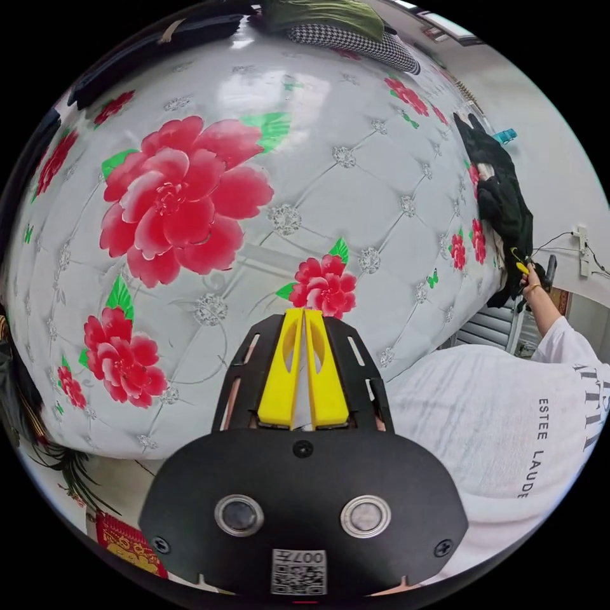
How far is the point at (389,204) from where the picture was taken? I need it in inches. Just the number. 11.7
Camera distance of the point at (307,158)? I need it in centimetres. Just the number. 22.9
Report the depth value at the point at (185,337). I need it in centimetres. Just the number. 23.5
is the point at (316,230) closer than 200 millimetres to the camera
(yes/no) No.
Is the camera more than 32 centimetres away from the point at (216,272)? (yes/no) No.
